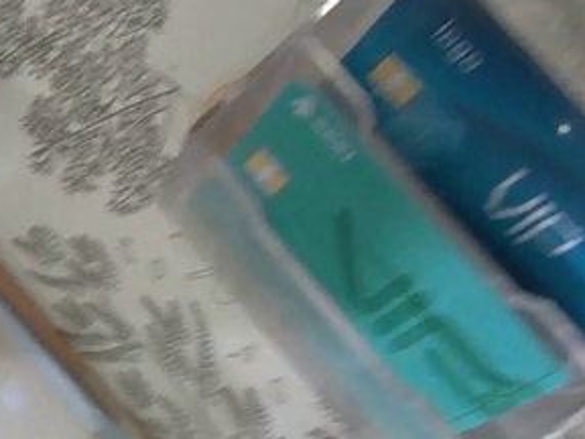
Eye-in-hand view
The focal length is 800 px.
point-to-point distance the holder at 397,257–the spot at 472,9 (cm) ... 5.7
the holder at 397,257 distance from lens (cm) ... 18.7
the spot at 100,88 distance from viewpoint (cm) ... 22.7
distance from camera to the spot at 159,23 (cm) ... 22.8
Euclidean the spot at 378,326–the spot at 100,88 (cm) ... 10.4
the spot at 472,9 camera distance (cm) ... 17.1
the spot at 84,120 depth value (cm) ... 22.6
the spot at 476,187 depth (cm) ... 18.7
